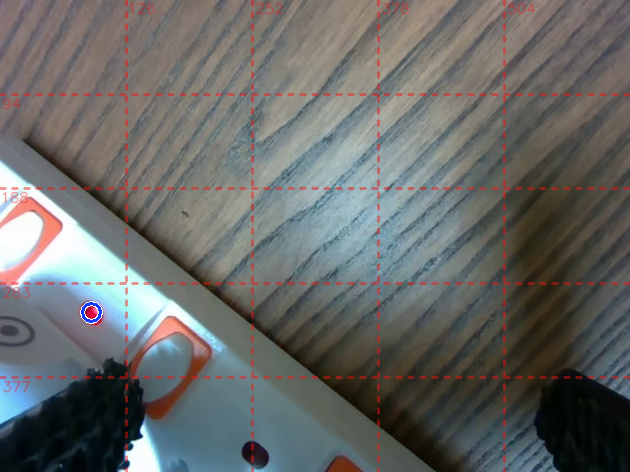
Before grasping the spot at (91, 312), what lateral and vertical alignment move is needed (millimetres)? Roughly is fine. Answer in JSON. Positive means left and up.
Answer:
{"left_mm": 66, "up_mm": 8}
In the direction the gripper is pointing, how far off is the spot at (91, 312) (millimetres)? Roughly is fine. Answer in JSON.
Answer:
{"value_mm": 17}
